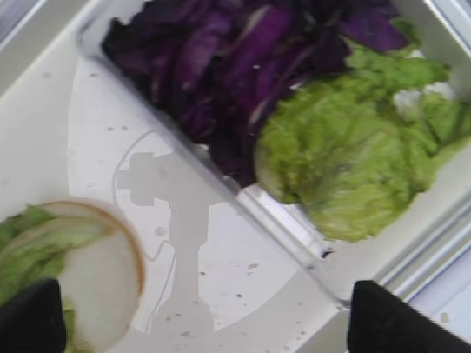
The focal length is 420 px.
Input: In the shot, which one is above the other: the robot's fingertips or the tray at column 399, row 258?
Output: In the shot, the tray at column 399, row 258 is above the robot's fingertips.
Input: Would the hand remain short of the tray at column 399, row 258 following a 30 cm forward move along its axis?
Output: no
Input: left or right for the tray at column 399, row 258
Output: Easy: right.
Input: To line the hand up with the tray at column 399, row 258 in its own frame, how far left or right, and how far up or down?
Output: Move the gripper 11.9 cm right and 5.9 cm down.
